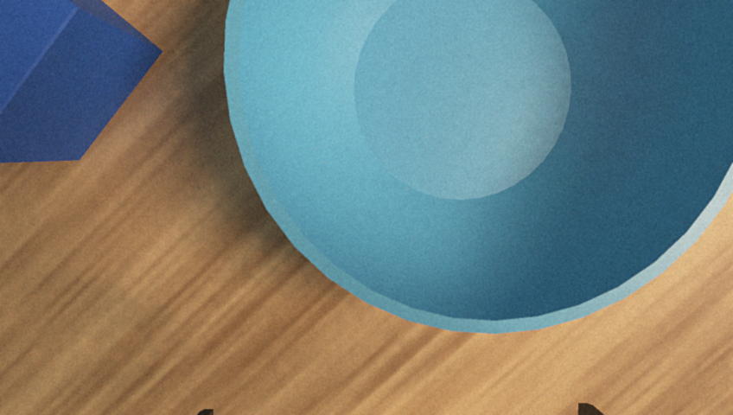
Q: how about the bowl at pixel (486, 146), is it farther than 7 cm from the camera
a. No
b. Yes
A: b.
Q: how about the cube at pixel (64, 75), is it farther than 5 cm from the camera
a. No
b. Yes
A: b.
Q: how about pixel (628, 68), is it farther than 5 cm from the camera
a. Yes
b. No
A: a.
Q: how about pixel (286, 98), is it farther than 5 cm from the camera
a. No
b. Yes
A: b.
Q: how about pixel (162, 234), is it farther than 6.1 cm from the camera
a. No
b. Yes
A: b.
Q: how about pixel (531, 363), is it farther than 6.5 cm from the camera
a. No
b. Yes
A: b.
